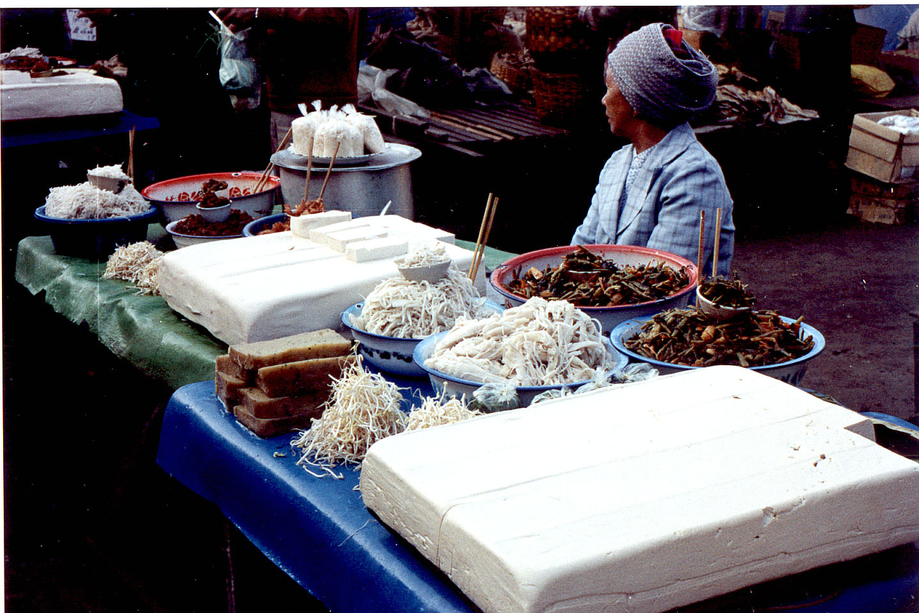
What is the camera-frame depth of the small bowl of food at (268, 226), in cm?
351.0
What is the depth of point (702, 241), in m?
2.343
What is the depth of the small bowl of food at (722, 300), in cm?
216.2
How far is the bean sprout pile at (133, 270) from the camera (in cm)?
348.4
